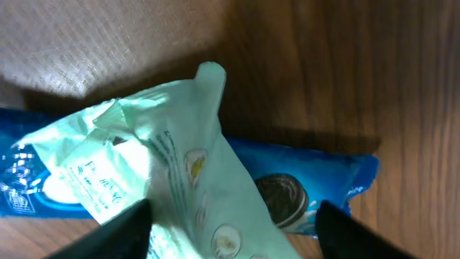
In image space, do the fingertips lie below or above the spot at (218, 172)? Below.
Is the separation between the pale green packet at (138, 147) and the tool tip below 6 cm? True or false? True.
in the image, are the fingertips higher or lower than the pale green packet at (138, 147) Lower.
